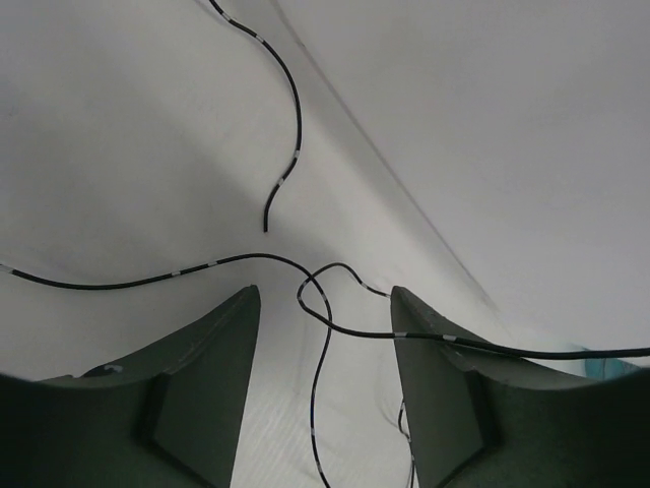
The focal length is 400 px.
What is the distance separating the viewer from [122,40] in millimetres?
124

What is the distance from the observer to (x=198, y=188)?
14.2cm

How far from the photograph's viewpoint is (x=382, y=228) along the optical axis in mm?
197

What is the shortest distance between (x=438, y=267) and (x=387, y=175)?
0.068 m

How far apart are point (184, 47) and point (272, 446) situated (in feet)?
0.519

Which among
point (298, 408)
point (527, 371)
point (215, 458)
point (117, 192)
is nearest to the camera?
point (527, 371)

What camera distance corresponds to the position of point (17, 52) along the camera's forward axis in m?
0.109

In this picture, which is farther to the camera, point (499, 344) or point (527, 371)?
point (499, 344)

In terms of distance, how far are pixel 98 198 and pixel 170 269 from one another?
0.032 meters

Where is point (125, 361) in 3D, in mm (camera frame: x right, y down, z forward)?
(-41, 23, 81)

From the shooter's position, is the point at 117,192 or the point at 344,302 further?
the point at 344,302

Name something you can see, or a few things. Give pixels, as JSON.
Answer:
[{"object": "black cable", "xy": [235, 257]}]

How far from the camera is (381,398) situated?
20.6cm

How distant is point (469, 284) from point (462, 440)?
6.81 inches

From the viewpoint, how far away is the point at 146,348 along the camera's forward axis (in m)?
0.089

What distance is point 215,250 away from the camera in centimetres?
14.7

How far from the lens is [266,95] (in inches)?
6.09

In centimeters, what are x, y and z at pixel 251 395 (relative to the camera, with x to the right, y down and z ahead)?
(-3.1, 5.9, 16.0)
